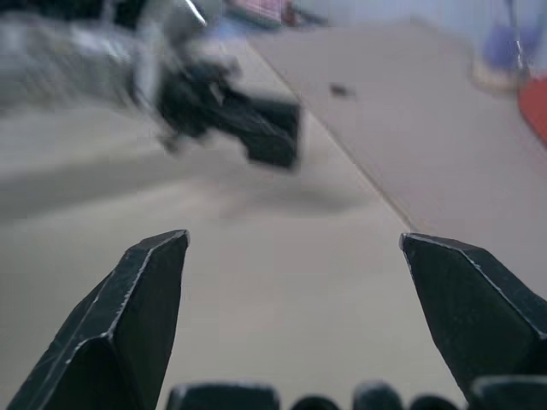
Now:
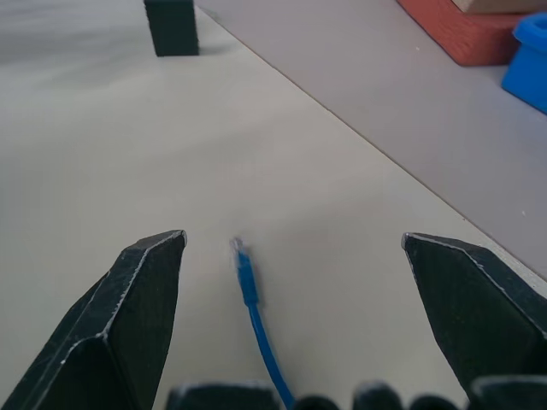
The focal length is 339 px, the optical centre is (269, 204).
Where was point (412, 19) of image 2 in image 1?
out of view
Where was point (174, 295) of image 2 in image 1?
on the gripper
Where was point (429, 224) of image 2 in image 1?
out of view
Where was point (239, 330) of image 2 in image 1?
out of view
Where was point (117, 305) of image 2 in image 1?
on the gripper
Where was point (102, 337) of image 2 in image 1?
on the gripper
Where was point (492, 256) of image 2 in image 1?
on the gripper
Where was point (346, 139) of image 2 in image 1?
hidden
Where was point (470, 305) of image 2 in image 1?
on the gripper
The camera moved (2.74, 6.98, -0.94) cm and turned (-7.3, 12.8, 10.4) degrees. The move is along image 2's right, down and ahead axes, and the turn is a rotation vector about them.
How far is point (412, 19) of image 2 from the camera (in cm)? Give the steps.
Same point in image 1: out of view, so can't triangulate
Estimated depth ≈ 42.7 cm
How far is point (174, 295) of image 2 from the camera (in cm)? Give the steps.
Same point in image 1: it moves with the camera, so can't triangulate
Estimated depth ≈ 8.9 cm
